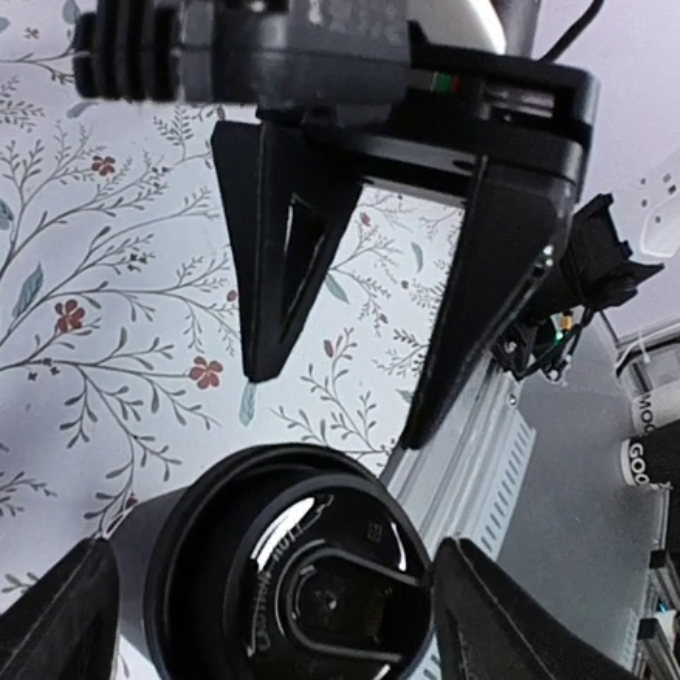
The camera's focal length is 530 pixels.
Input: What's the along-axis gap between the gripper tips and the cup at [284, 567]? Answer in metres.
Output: Still 0.013 m.
